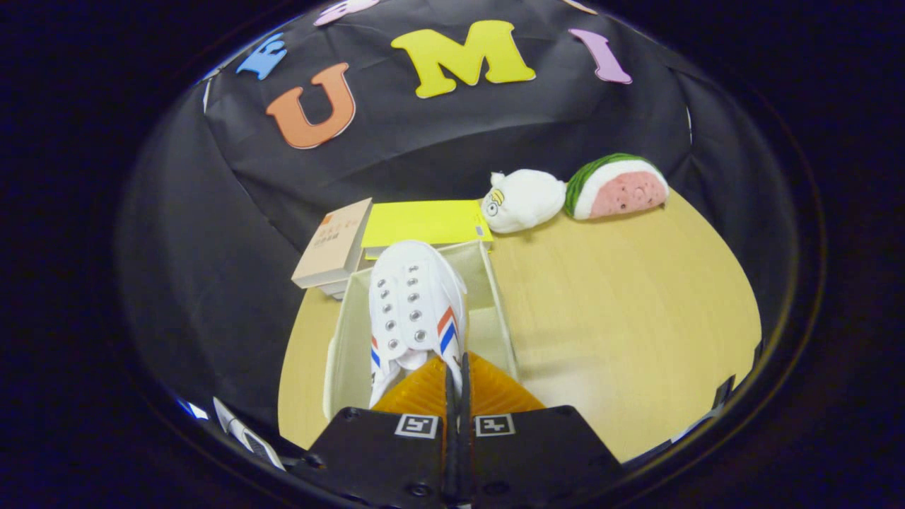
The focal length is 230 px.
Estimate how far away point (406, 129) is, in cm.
52.3
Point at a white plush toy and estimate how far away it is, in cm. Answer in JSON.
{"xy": [523, 200], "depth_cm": 42.6}
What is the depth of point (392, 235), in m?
0.43
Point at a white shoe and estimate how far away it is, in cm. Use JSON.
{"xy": [413, 310], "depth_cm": 14.8}
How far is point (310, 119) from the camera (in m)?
0.42
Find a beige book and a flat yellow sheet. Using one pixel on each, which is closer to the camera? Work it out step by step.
Beige book: at (332, 244), depth ~ 42.2 cm
Flat yellow sheet: at (424, 220), depth ~ 47.0 cm
Comparison: 42.2 < 47.0
Closer to the camera: beige book
